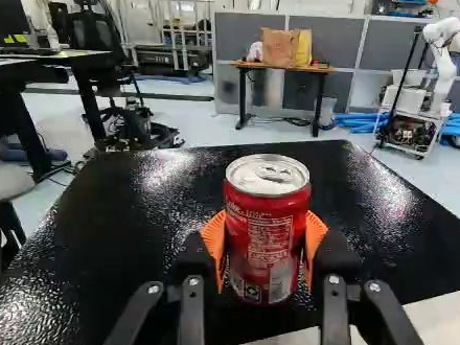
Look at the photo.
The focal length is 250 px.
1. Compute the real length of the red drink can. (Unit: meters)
Approximately 0.11 m
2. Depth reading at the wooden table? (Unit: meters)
Approximately 2.37 m
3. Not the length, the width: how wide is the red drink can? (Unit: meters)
Approximately 0.05 m
